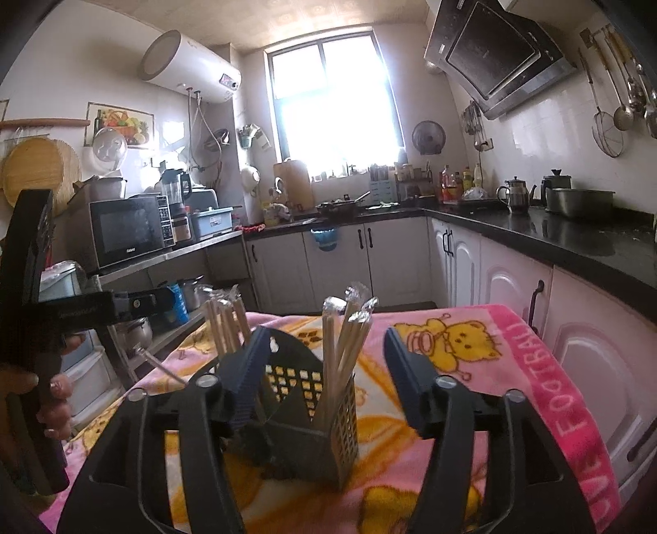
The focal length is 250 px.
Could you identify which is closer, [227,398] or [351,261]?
[227,398]

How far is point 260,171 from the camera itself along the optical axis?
210.7 cm

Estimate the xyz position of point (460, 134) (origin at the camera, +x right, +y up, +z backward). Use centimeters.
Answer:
(113.9, 115.3, -169.9)

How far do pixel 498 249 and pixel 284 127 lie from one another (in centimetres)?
220.4

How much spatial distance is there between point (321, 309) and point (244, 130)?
1.65 m

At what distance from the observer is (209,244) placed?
1.34 m

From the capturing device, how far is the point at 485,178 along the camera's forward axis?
55.80 inches

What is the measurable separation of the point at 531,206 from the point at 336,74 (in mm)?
2084

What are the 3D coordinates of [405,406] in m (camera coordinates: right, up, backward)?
(0.029, -0.049, -0.078)

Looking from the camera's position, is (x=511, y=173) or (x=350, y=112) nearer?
(x=511, y=173)

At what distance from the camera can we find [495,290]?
621mm

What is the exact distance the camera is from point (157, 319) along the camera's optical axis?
3.551 feet

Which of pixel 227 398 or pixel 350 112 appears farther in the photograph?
pixel 350 112

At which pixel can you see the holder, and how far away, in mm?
(304, 407), 242 mm

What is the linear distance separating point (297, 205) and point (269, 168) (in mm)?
441

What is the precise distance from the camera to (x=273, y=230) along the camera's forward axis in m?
1.69

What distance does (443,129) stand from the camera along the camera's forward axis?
1.73 m

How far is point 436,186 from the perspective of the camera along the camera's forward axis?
180.9 centimetres
